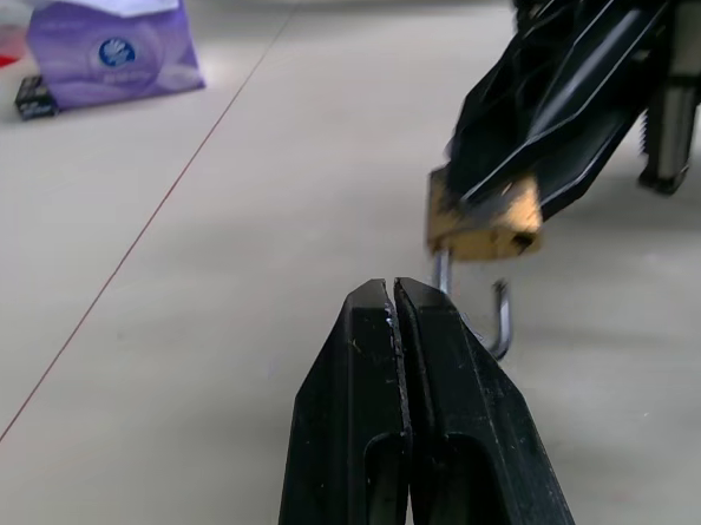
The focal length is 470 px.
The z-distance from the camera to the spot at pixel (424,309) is 8.0 cm.
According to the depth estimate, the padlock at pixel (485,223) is 9.0 cm from the camera.
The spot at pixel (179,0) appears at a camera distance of 32.6 cm.
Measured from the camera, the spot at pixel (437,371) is 6.5 cm away.
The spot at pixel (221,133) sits 32.8 cm from the camera.
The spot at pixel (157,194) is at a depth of 28.1 cm.
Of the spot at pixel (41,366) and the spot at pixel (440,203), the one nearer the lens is the spot at pixel (440,203).
